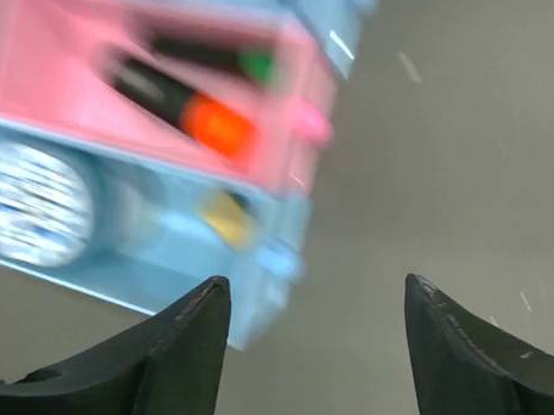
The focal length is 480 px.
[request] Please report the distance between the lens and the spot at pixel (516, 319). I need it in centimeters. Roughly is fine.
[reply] ~26 centimeters.
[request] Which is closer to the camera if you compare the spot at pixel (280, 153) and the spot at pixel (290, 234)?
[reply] The spot at pixel (280, 153).
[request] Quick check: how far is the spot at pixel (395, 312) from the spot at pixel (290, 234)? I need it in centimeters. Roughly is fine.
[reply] ~8 centimeters.
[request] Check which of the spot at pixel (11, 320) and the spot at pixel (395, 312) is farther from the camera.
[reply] The spot at pixel (11, 320).
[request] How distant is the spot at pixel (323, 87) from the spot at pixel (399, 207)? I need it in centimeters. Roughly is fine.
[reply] ~8 centimeters.
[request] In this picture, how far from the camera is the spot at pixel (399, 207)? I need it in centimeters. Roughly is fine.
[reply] ~28 centimeters.
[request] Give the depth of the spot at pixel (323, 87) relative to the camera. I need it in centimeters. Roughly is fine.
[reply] ~27 centimeters.
